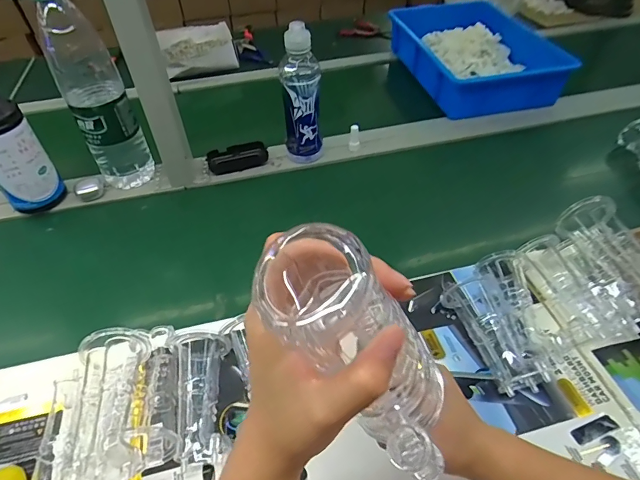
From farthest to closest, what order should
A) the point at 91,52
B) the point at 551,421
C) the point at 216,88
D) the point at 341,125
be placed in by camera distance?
the point at 341,125
the point at 216,88
the point at 91,52
the point at 551,421

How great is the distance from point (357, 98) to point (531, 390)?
990 millimetres

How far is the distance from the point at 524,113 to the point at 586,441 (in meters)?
0.71

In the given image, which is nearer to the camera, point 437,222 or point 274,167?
point 274,167

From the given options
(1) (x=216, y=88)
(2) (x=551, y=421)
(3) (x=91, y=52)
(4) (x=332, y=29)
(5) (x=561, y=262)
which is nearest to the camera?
(2) (x=551, y=421)

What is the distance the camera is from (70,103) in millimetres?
636

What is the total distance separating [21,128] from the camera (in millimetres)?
626

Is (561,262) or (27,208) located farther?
(27,208)

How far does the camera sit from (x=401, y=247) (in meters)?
1.12

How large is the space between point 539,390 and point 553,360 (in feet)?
0.16

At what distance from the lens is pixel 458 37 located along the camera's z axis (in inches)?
41.58

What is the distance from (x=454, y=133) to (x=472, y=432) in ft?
2.31

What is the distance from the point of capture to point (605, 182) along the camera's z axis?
0.80 metres

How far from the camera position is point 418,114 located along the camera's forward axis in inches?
41.51

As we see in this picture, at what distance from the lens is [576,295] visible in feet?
1.67

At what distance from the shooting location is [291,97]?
69.7 cm

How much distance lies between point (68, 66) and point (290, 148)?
0.36 metres

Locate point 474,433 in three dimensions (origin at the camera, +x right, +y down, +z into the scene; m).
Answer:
(0.125, 0.157, 0.338)

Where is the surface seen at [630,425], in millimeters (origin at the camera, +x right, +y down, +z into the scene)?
(323, 192, 435)

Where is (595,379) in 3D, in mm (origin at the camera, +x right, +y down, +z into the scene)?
(309, 157, 470)

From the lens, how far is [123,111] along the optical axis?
2.175ft

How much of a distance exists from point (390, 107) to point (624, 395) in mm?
892

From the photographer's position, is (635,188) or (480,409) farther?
(635,188)
